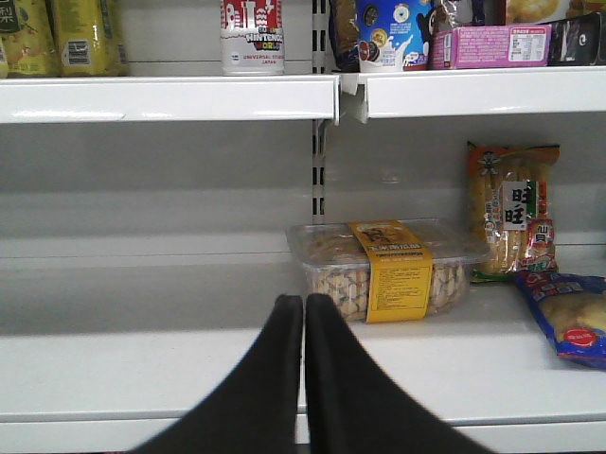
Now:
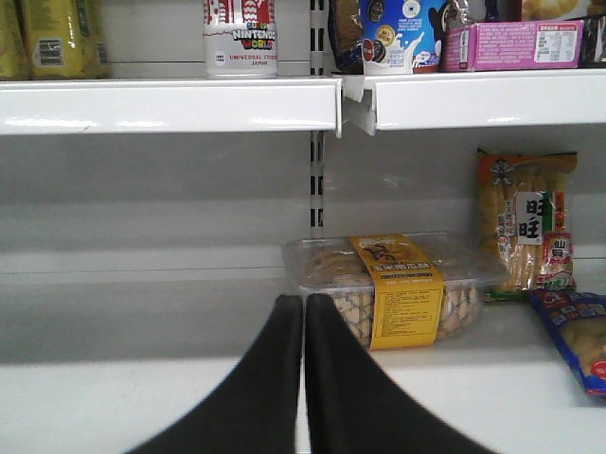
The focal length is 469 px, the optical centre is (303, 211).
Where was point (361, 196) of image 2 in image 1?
[359, 186]
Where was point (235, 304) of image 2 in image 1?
[243, 284]
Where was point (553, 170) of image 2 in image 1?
[536, 161]
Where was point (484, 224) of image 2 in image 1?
[473, 211]
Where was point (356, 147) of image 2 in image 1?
[354, 140]
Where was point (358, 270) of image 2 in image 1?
[356, 250]
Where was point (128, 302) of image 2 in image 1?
[144, 282]
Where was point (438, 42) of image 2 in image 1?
[426, 43]
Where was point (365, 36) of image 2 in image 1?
[361, 38]
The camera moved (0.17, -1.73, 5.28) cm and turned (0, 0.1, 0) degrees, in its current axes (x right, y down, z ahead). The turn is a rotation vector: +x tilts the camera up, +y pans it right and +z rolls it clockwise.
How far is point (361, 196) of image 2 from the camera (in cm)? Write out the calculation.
Same point in image 1: (359, 186)
Lens distortion: small
Corrected for the turn = (359, 186) rotated by (0, -0.1, 0) degrees = (358, 186)
Shift in y = 186 - 196 = -10 px
Pixels from centre = 186 - 211 = -25 px
Depth = (focal length * move down - pixels from centre * move ahead) / shift = (469 * (-1.73) - (-25) * 5.28) / (-10) = (-811.37 - (-132)) / (-10) = -679.37 / (-10) = 67.9 cm
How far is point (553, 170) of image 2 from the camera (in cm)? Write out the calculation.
Same point in image 1: (536, 161)
Lens distortion: small
Corrected for the turn = (536, 161) rotated by (0, -0.1, 0) degrees = (535, 161)
Shift in x = 535 - 553 = -18 px
Pixels from centre = 535 - 303 = 232 px
Depth = (focal length * move right - pixels from centre * move ahead) / shift = (469 * 0.17 - 232 * 5.28) / (-18) = (79.73 - 1224.96) / (-18) = -1145.23 / (-18) = 63.6 cm
